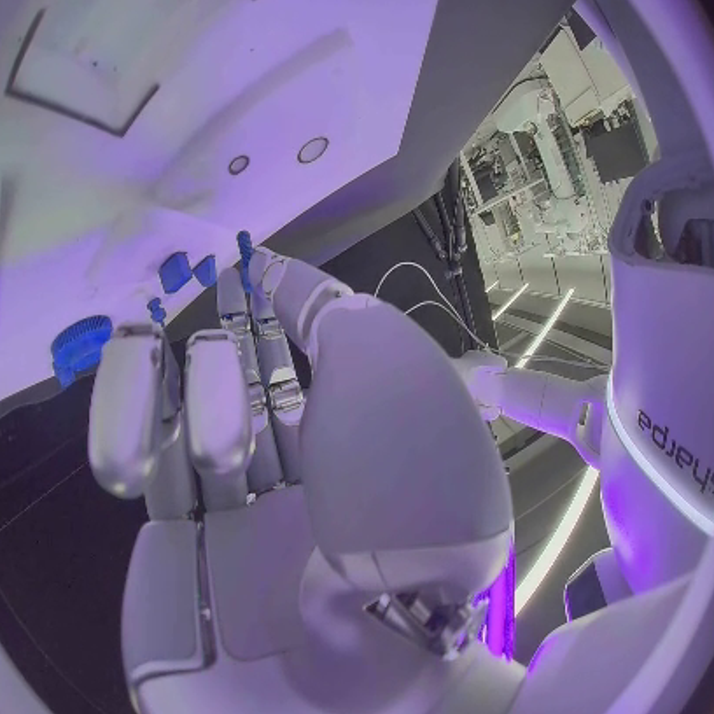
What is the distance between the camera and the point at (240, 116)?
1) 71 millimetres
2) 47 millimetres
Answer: 1) 71 millimetres
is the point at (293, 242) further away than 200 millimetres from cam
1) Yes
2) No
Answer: 1) Yes
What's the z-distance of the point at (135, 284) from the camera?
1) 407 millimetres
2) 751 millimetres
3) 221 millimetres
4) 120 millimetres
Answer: 4) 120 millimetres
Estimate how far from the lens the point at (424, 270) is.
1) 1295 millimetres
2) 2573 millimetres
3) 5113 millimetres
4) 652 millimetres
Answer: 4) 652 millimetres
